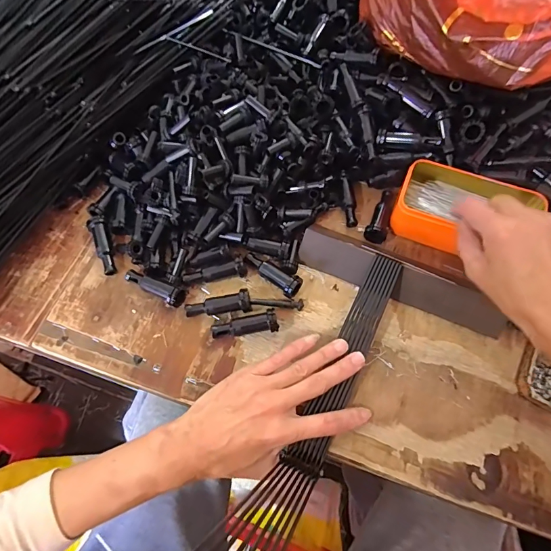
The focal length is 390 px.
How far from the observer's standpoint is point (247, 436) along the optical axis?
0.332 m

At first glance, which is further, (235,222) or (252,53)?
(252,53)

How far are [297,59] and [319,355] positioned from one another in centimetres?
36.0

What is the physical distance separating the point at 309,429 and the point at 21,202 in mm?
360

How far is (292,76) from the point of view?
1.588ft

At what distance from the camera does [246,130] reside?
0.428 metres

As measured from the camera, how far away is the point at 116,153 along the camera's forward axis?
0.449 meters

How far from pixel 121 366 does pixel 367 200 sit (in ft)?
1.070

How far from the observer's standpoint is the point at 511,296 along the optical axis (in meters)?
0.324

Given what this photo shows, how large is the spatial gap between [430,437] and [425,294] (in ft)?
0.450

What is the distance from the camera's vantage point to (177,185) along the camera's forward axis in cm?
41.3

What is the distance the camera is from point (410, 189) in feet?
1.496

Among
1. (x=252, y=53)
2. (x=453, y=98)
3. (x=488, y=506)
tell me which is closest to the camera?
(x=488, y=506)

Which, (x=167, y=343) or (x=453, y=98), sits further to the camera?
(x=453, y=98)

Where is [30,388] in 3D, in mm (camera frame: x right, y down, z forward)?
(-651, 301, 1046)

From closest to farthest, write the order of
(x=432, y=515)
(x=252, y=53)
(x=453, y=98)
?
1. (x=432, y=515)
2. (x=453, y=98)
3. (x=252, y=53)

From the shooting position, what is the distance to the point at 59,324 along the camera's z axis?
1.326 feet

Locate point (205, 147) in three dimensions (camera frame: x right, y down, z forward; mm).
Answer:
(-77, -139, 431)

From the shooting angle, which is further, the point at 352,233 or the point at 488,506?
the point at 352,233

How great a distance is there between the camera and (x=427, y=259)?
0.436m

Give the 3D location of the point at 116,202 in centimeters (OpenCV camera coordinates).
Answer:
(-17.8, -8.2, 44.1)

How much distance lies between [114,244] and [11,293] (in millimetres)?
115

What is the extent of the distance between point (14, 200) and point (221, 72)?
270 millimetres
